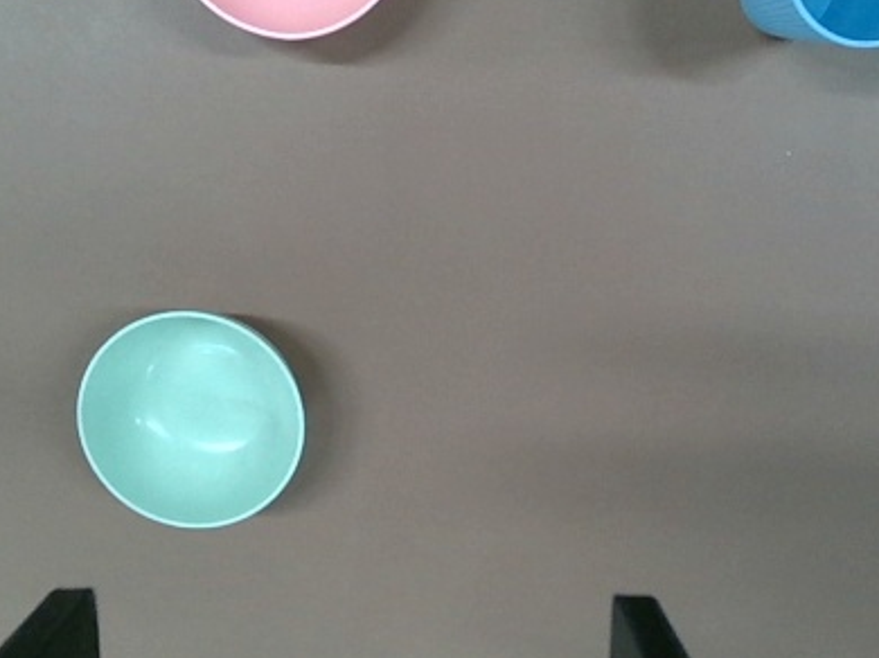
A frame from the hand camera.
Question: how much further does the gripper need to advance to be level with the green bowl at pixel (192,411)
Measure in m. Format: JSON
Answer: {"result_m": 0.395}

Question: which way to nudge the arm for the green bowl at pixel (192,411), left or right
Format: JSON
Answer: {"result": "left"}

